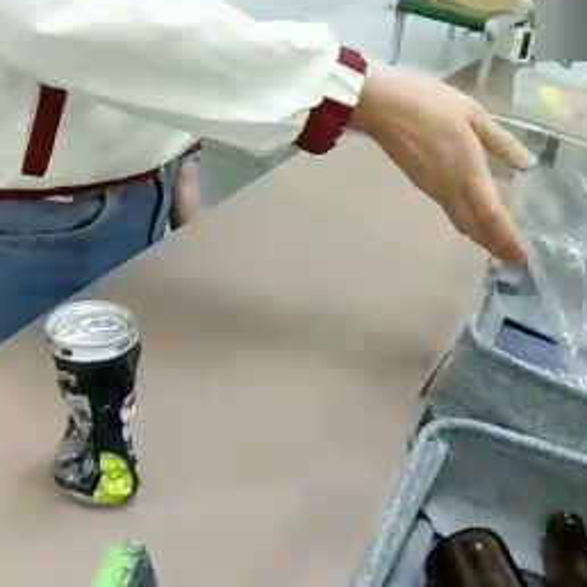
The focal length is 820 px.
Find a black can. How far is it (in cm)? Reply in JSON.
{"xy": [96, 401], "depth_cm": 48.9}
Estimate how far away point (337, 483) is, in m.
0.59
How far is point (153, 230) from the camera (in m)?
0.89
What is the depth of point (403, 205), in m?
1.06
